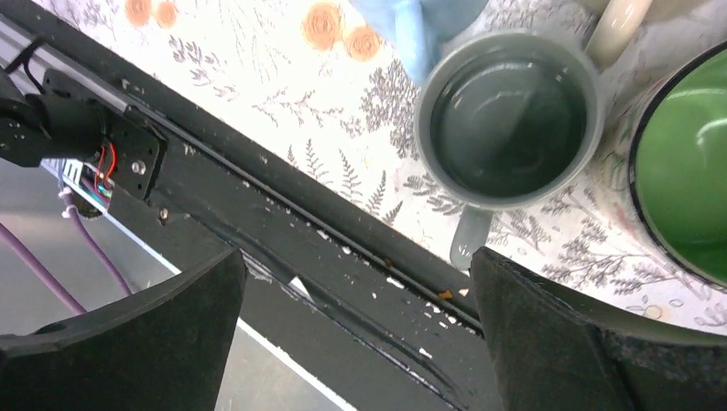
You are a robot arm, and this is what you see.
Of the surface at (682, 316) and the surface at (386, 335), the one with the larger depth is the surface at (386, 335).
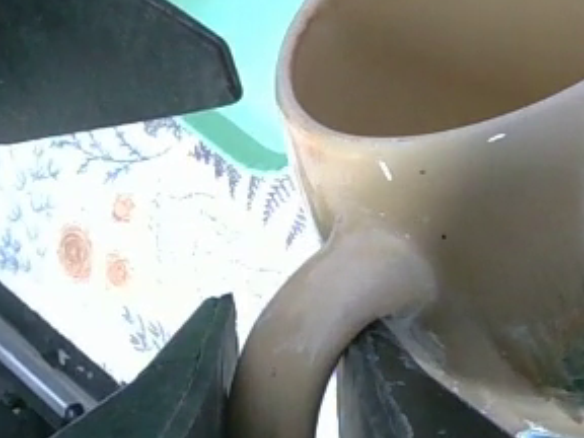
Of the surface at (260, 388) and the surface at (439, 3), the one with the larger depth is the surface at (439, 3).
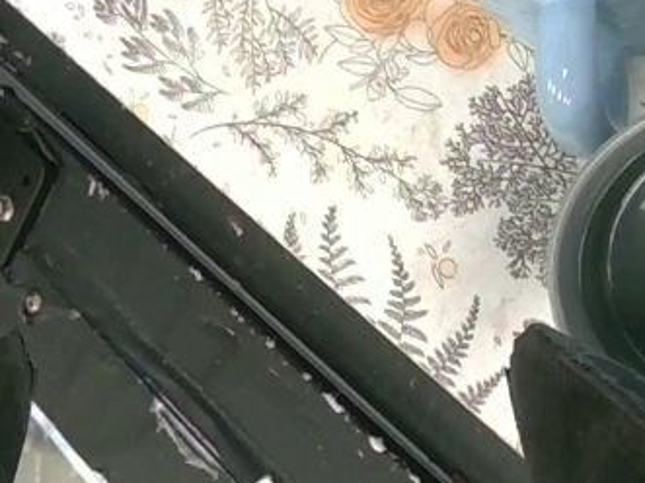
Of the surface at (427, 147) and the surface at (191, 415), the one with the larger depth is the surface at (191, 415).
